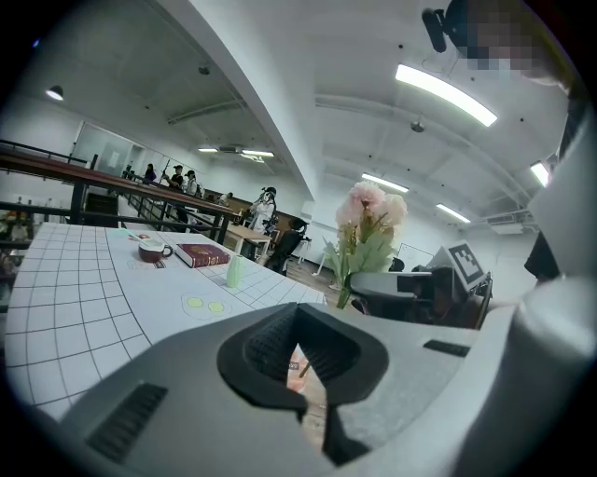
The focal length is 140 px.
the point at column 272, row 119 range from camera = 53.0 inches
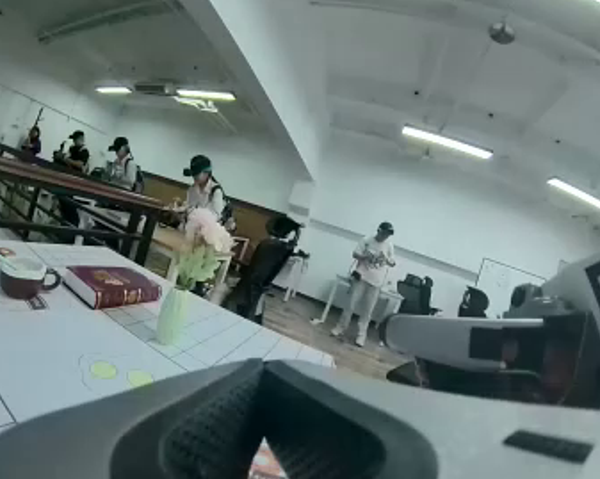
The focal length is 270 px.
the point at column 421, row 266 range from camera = 178.4 inches
